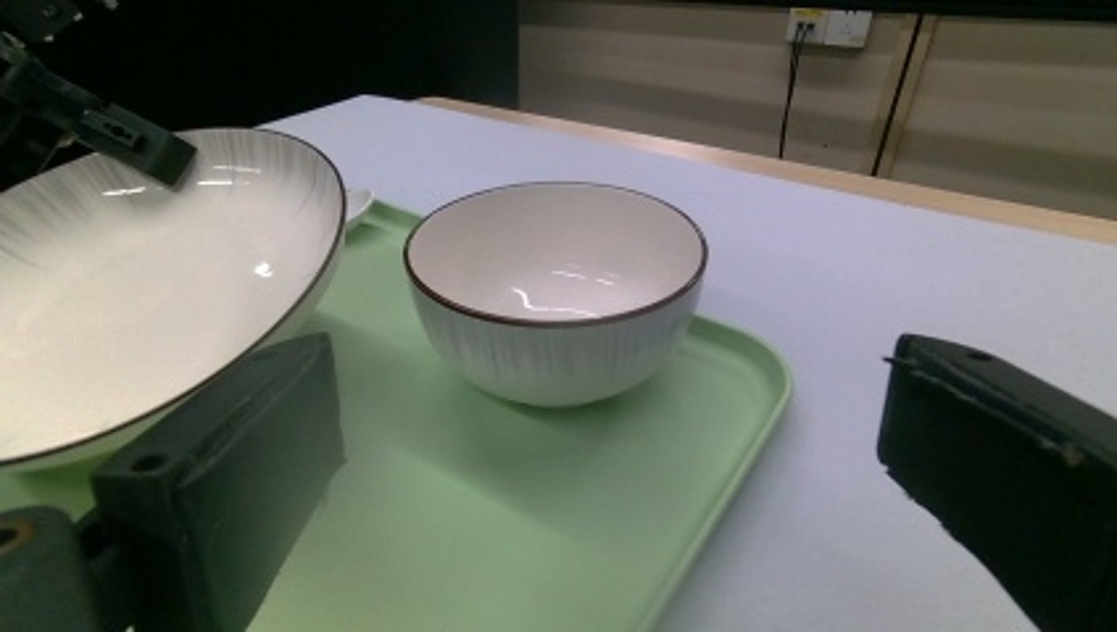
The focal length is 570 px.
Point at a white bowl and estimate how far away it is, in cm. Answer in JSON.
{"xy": [554, 280], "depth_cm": 27.6}
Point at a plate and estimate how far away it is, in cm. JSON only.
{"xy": [135, 277], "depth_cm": 25.8}
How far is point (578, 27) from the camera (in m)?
1.749
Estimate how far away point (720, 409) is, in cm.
23.4
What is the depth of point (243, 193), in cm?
27.6
